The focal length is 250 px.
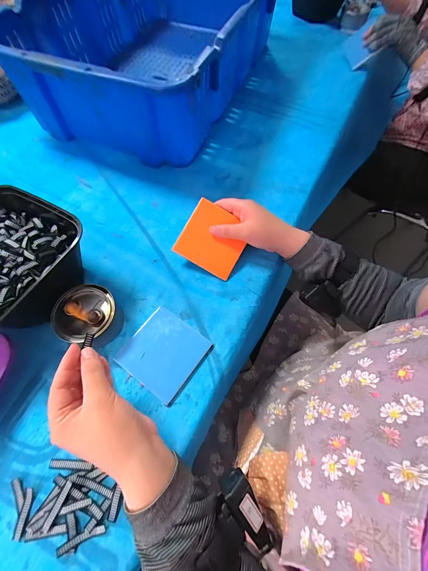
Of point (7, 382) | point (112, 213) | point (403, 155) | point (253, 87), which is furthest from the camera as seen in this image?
point (403, 155)

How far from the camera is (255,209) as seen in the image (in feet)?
1.302

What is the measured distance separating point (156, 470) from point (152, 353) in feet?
0.491

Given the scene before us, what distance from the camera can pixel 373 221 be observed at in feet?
3.419

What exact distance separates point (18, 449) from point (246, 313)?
34.2cm

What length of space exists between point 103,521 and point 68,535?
1.47 inches

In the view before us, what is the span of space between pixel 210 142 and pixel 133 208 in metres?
0.239

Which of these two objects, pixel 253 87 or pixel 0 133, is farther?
pixel 253 87

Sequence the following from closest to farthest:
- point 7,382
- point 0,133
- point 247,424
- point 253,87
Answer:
point 7,382
point 247,424
point 0,133
point 253,87

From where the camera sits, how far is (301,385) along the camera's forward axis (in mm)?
350

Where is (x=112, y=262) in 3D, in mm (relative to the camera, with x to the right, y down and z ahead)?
(-171, -38, 418)

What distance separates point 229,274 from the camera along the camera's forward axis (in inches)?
16.15

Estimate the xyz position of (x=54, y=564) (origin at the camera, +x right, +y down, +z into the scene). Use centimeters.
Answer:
(-17.0, 29.6, 25.9)

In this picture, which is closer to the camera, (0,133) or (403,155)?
(0,133)

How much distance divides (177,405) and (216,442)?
0.217 m

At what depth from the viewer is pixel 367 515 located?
0.550ft

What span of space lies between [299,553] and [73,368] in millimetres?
257

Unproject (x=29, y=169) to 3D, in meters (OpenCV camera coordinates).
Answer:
(-0.396, -0.248, 0.533)

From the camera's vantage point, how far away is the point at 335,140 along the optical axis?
0.607 meters

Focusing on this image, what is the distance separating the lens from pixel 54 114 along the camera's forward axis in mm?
516

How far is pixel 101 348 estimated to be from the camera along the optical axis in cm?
35.6

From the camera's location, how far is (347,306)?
1.356 ft

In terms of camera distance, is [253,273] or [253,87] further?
[253,87]
